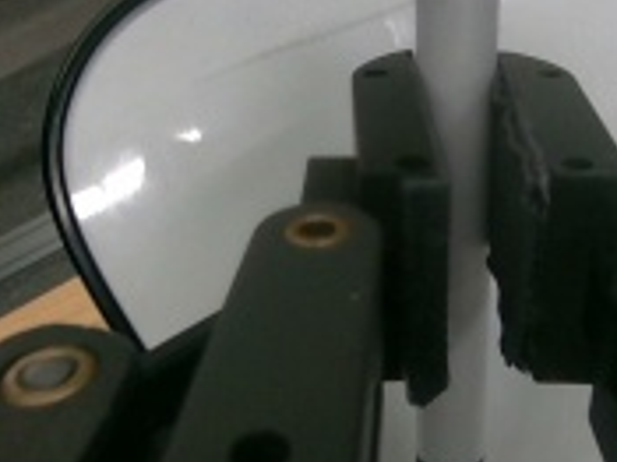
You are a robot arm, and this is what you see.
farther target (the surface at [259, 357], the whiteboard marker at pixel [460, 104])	the whiteboard marker at pixel [460, 104]
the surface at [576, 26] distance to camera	0.13 m
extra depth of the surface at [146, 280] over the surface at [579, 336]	0.04 m
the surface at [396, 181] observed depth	0.08 m
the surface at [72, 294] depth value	0.41 m
